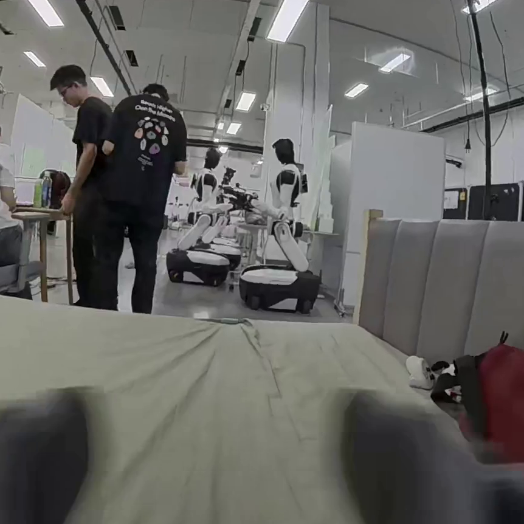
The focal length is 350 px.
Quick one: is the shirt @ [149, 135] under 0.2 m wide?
no
